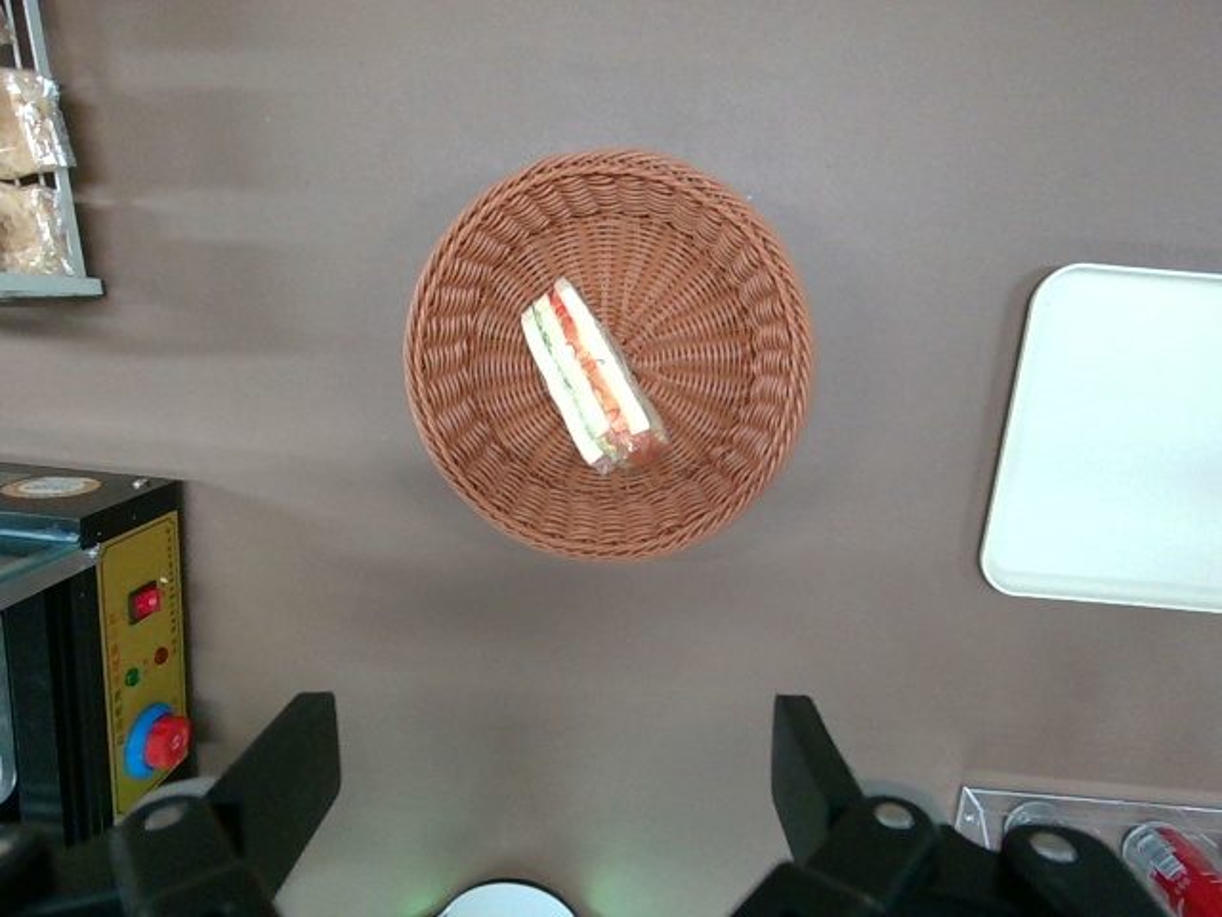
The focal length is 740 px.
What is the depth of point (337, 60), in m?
0.546
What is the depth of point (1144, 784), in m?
0.650
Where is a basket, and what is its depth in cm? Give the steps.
Position in the image: (736, 449)
Edge pixels: (403, 356), (812, 356)
Size in pixels = 812 - 403 = 409 px
Real size ≈ 29.3 cm
Depth = focal length · real size / size in pixels = 740 · 29.3 / 409 = 53.0 cm
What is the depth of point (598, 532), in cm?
57.4
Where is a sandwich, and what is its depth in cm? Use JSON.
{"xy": [594, 379], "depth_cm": 49.1}
